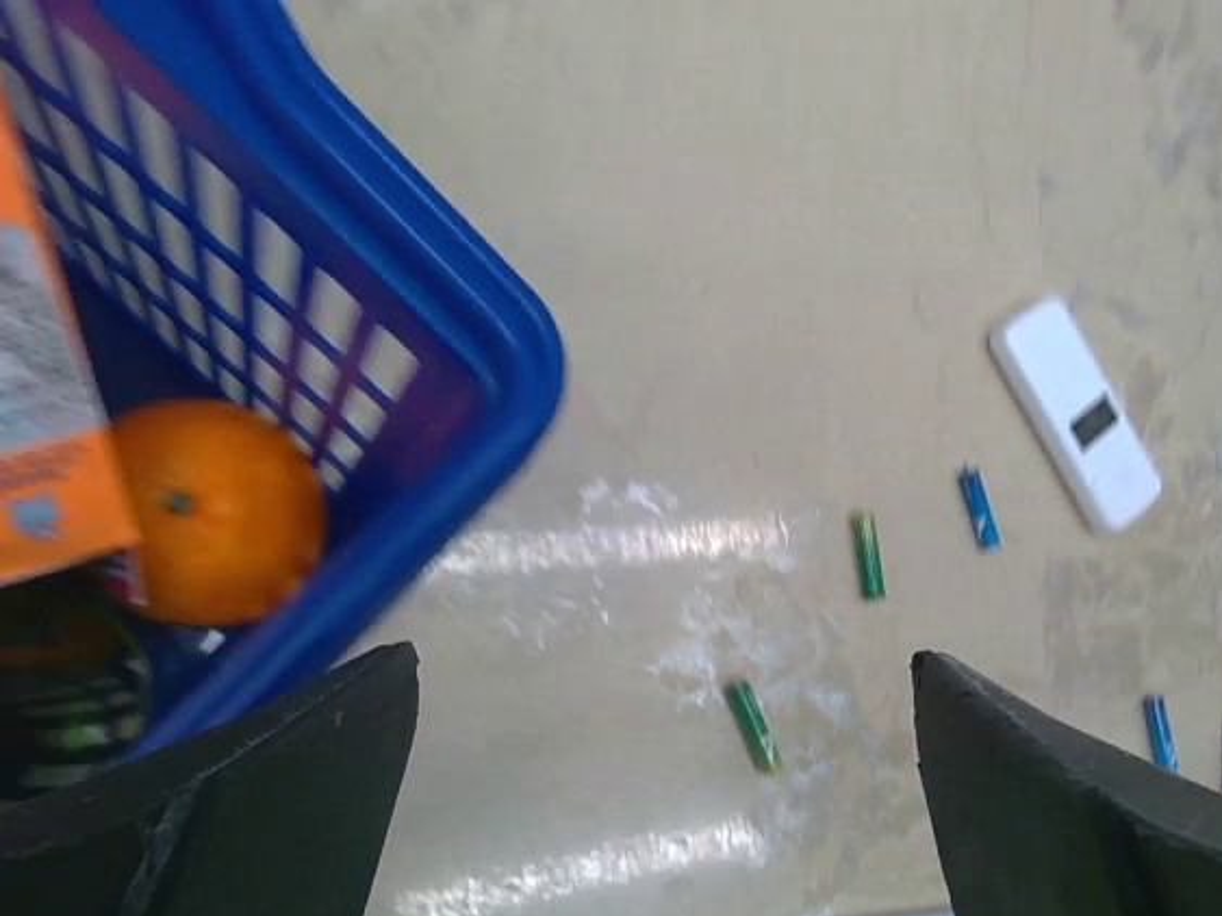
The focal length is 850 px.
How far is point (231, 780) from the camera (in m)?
0.091
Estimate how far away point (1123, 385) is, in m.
0.513
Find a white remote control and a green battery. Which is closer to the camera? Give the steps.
White remote control: at (1045, 357), depth ≈ 46.8 cm
Green battery: at (745, 706), depth ≈ 38.3 cm
Depths: 38.3 < 46.8
Answer: green battery
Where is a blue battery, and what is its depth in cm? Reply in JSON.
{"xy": [977, 500], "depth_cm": 44.9}
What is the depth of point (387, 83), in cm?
36.8
